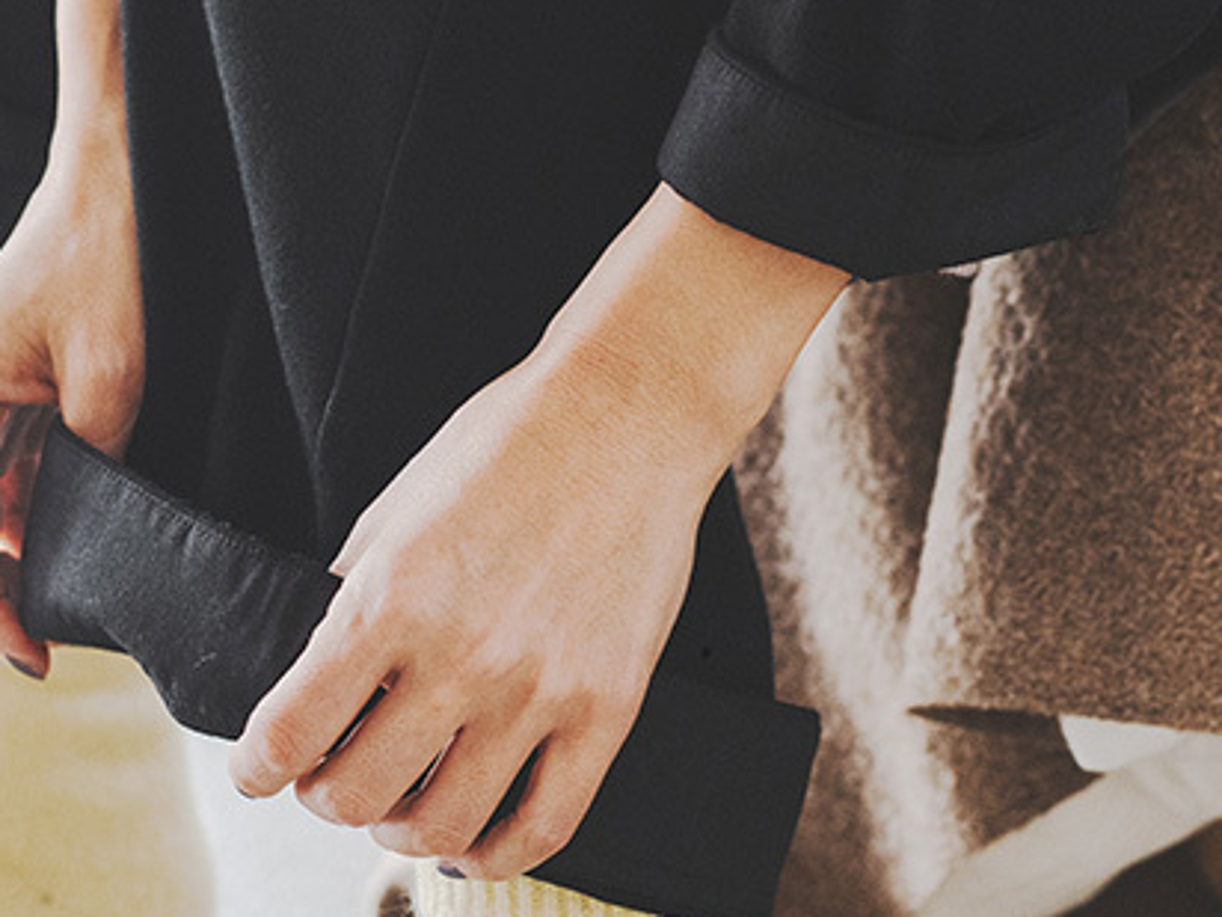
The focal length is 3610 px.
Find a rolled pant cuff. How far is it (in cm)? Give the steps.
Position in the image: (268, 609)
Edge pixels: (25, 526), (784, 847)
Span in the image = √((784 − 25)² + (847 − 526)²) = 824 px
Real span ≈ 23.0 cm
Distance from the camera = focal length × real span ÷ span in the image = 3610 × 23.0 ÷ 824 = 100.8 cm
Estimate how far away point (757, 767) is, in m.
1.003
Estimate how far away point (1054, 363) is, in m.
1.163
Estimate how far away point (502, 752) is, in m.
0.963
